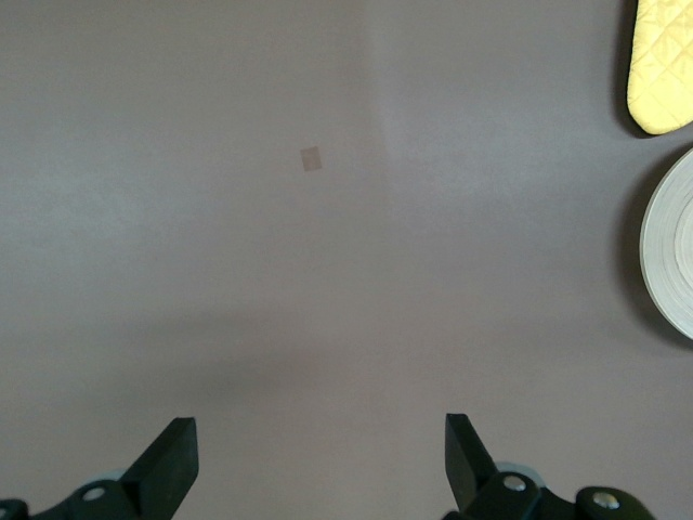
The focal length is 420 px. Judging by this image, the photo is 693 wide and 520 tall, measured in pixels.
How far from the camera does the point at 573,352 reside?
0.58m

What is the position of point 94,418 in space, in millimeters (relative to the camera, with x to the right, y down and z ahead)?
(-363, 219, 592)

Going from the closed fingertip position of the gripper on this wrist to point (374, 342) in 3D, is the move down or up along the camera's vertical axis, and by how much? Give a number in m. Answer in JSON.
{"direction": "down", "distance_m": 0.046}

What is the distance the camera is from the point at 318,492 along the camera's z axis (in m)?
0.60

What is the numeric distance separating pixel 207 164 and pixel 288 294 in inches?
8.11

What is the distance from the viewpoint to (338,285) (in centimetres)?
57.4

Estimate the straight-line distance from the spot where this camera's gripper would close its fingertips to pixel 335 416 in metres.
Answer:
0.45

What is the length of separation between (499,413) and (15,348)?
0.69 m

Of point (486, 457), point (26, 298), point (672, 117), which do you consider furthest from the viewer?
point (26, 298)

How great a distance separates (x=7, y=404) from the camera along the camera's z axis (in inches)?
23.23

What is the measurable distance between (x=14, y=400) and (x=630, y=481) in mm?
888

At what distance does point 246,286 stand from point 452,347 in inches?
11.66

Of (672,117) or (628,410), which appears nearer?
(672,117)

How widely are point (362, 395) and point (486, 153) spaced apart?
1.225 feet

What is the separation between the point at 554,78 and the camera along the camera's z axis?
553mm

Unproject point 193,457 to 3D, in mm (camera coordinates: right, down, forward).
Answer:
(-56, 69, 149)

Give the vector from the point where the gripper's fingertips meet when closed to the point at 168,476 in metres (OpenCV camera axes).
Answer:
(-0.045, 0.002, -0.037)

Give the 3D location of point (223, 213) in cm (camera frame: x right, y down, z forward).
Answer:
(-17.1, -6.9, 56.7)

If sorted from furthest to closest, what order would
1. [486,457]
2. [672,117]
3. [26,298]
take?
1. [26,298]
2. [672,117]
3. [486,457]

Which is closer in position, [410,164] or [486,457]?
[486,457]

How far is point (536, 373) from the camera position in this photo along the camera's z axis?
1.922 feet

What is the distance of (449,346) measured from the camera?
582 millimetres

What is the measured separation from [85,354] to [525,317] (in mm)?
618

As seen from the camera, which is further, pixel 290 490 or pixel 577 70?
pixel 290 490

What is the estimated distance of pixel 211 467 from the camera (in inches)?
23.52

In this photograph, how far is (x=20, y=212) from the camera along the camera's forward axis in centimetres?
56.8

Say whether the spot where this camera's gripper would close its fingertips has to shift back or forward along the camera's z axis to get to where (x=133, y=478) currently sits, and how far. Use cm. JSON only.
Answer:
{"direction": "back", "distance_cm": 5.0}
